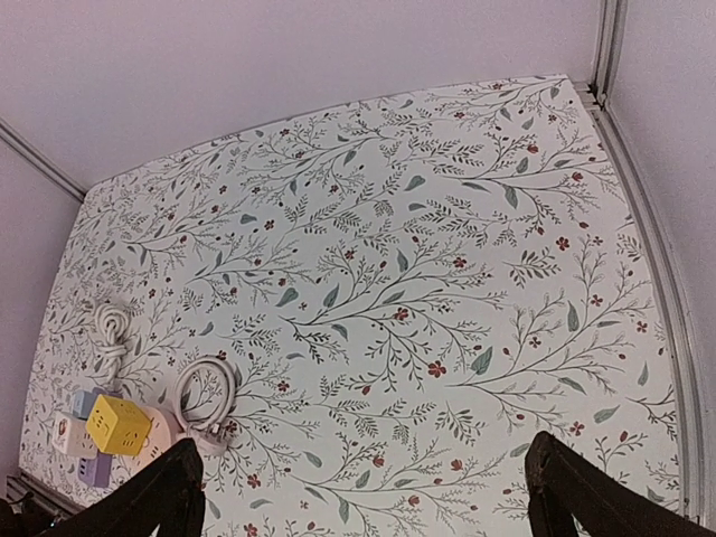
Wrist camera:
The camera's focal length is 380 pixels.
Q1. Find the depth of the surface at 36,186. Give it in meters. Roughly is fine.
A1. Around 0.69 m

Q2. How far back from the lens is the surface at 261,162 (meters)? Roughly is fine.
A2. Around 0.62 m

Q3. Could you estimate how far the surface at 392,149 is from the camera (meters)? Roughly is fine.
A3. Around 0.54 m

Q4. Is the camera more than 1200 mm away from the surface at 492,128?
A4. No

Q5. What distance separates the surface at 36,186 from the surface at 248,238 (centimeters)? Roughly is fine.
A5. Around 67 cm

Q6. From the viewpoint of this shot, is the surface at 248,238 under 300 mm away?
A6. No

